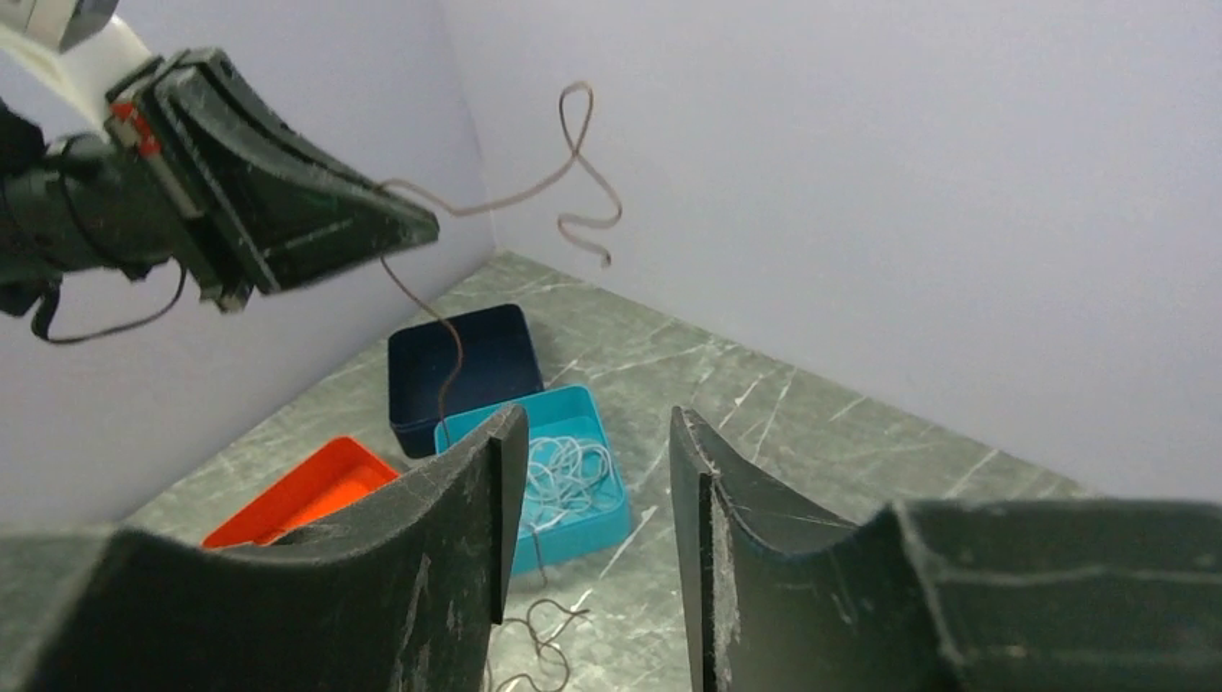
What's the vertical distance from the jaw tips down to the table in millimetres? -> ~473 mm.
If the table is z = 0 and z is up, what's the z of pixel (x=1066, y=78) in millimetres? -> ~391 mm.
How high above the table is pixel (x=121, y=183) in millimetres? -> ~481 mm.
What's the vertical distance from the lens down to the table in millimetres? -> ~586 mm.
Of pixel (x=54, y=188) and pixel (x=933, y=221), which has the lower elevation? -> Pixel (x=933, y=221).
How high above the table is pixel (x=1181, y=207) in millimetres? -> ~312 mm.
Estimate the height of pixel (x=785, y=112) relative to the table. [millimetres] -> ~322 mm.
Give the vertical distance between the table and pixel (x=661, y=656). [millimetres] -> ~0 mm.
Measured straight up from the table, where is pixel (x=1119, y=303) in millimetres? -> ~218 mm.
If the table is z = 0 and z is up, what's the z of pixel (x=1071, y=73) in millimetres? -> ~395 mm.
